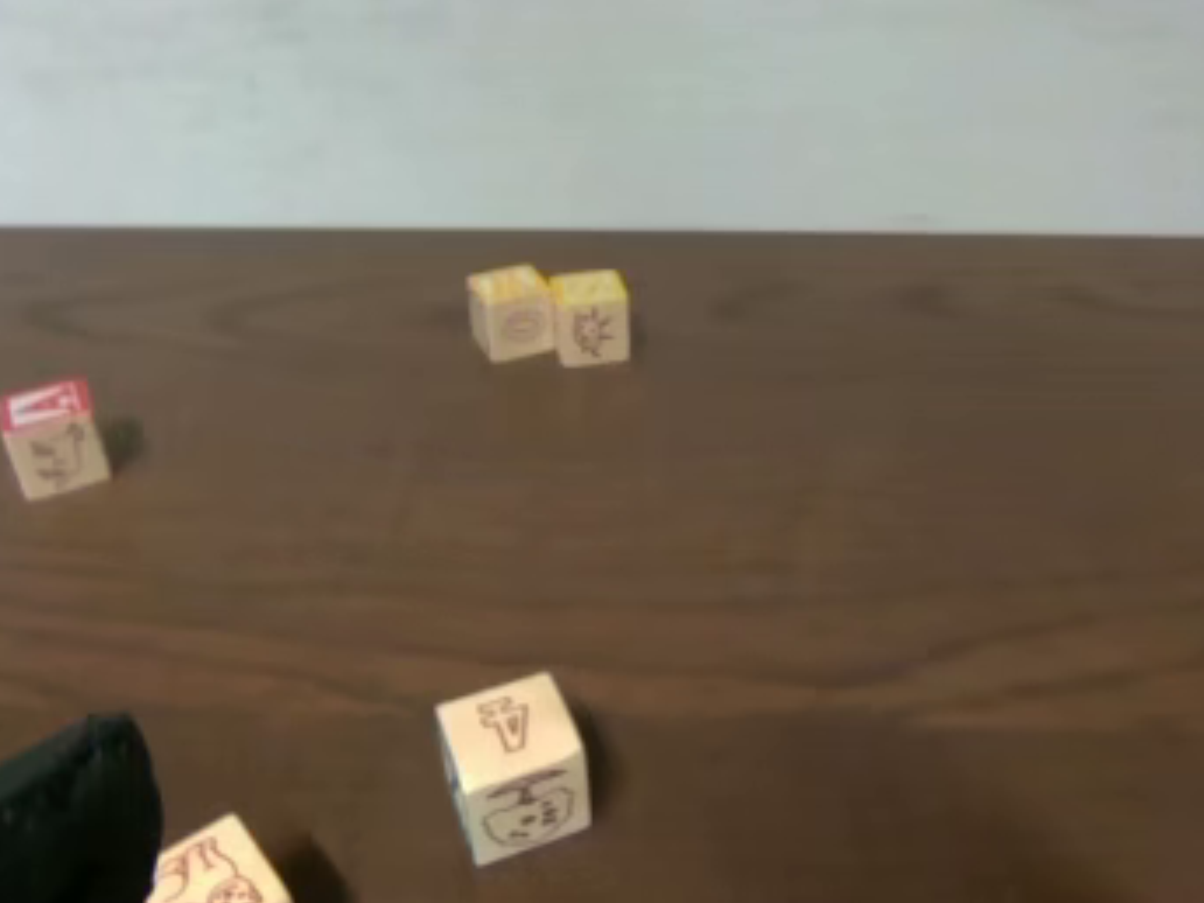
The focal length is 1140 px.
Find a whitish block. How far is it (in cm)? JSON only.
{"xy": [512, 750], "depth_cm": 27.4}
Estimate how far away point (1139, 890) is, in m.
0.271
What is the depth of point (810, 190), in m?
0.572
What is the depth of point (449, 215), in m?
0.590
